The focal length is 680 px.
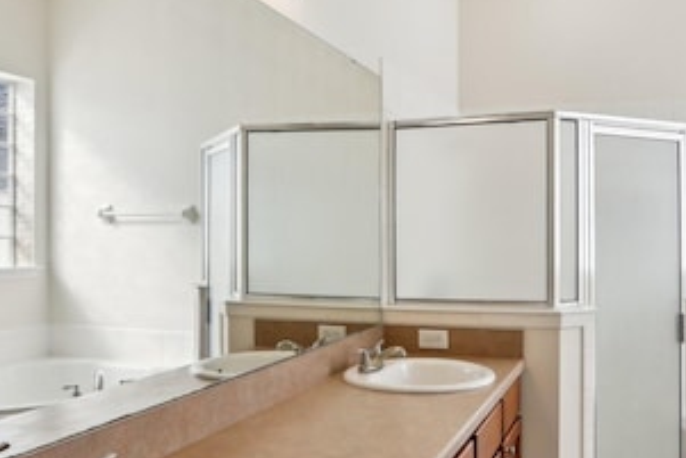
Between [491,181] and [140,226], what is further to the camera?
[491,181]

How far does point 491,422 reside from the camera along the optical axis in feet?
6.36

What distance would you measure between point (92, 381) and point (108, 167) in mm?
402

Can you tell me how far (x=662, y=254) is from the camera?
2632 millimetres

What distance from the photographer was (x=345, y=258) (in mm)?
2426

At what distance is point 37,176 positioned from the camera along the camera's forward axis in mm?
1252

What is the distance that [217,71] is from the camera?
1.67 m

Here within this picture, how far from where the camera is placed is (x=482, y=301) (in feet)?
8.21

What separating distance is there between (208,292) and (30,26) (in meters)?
0.68

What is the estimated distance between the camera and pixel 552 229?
2412mm

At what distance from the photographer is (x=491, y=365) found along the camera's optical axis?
2.31 meters

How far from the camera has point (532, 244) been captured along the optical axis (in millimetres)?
2456

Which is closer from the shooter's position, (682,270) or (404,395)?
(404,395)

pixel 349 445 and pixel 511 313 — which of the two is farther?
pixel 511 313

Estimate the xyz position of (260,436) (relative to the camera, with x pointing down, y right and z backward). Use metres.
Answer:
(0.46, -0.17, -1.58)

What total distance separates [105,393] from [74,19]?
0.69 m

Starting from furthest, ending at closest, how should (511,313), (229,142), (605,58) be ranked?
1. (605,58)
2. (511,313)
3. (229,142)

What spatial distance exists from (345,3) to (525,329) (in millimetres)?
1307

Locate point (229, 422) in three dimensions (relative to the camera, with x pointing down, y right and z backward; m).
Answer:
(0.45, -0.25, -1.67)

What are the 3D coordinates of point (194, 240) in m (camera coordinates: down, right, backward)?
(0.02, -0.32, -1.61)

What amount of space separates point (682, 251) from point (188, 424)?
2087mm

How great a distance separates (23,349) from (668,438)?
2.44 m

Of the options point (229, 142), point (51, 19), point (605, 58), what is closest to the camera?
point (51, 19)
